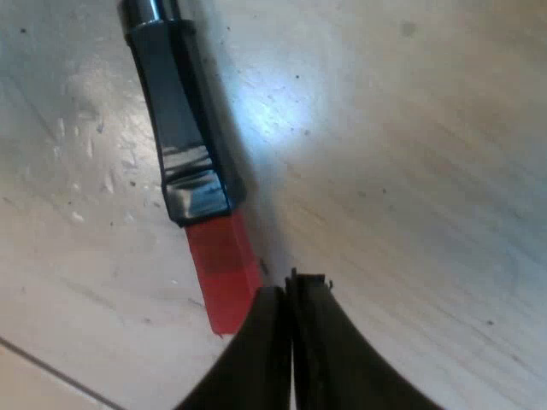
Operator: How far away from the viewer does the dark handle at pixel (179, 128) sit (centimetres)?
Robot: about 18.8 centimetres
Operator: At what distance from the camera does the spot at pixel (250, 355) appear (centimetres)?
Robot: about 8.4 centimetres
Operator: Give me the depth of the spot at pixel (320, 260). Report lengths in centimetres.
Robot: about 22.1 centimetres
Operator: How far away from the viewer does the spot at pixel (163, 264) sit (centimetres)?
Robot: about 22.9 centimetres
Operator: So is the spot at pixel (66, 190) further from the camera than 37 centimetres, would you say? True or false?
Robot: false
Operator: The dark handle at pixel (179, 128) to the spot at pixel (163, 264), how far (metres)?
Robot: about 0.069 metres
